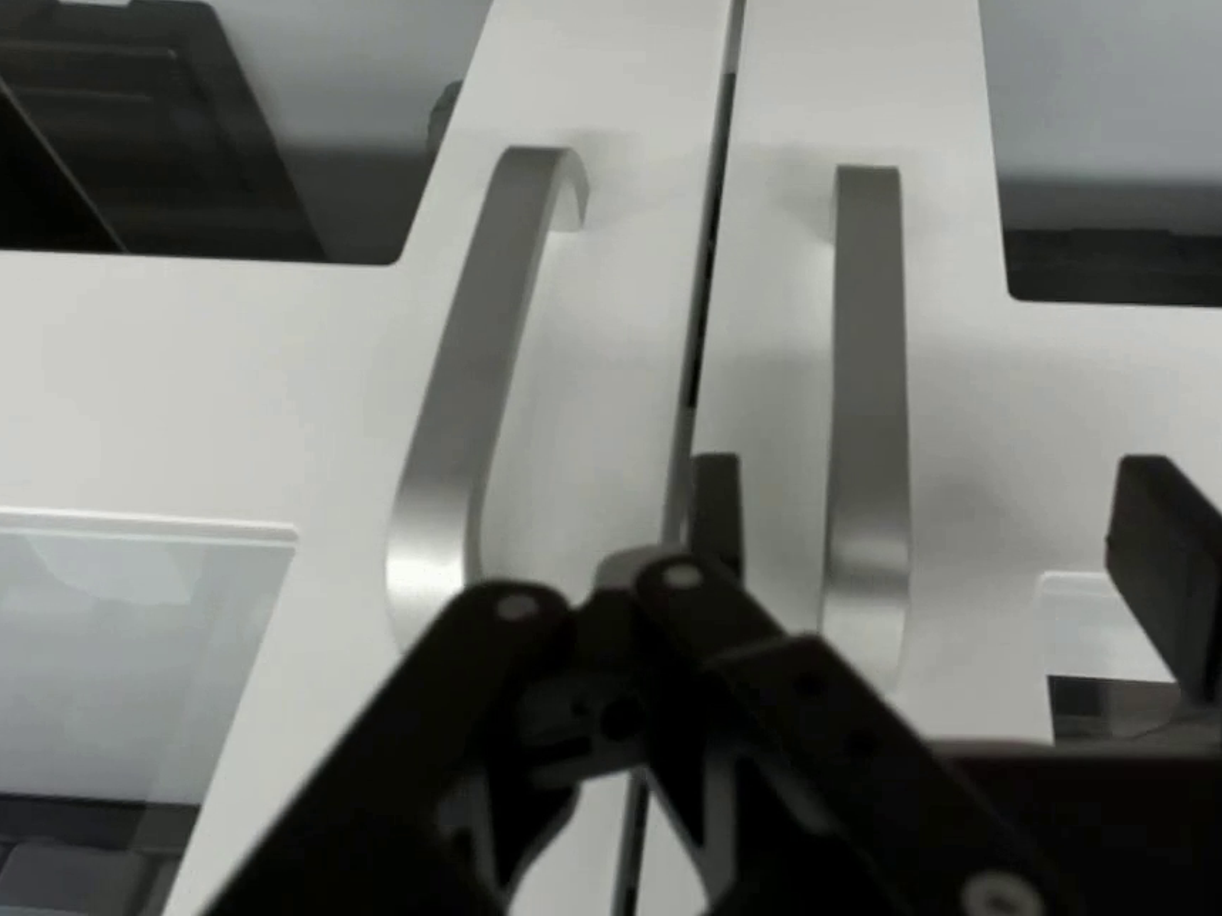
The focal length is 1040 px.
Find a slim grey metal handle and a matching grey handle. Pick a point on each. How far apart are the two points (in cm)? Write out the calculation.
Slim grey metal handle: at (869, 406), depth ~ 17.5 cm
Matching grey handle: at (470, 391), depth ~ 17.9 cm
Gap in the image plane ~ 6.8 cm
Depth gap = 17.9 - 17.5 = 0.4 cm
Distance = sqrt(gap in the image plane**2 + depth gap**2) = sqrt(6.8**2 + 0.4**2) = 6.8 cm
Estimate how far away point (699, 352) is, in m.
0.221
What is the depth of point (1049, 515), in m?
0.187
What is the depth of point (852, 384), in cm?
17.8
